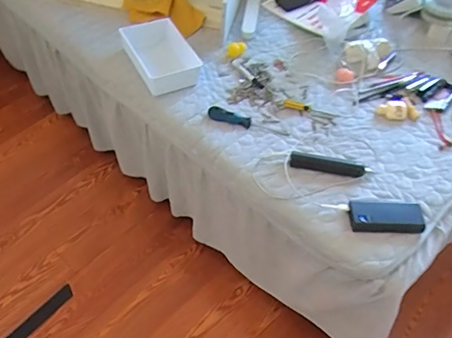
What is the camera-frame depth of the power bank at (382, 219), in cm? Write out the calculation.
Opposite edges: (349, 216), (423, 218)
True size parallel to the image plane ~ 15.1 cm
Apparent size = sqrt((423 - 349)**2 + (218 - 216)**2) = 74 px
Focal length ~ 430 px
Depth = focal length * true size / apparent size = 430 * 15.1 / 74 = 87.7 cm
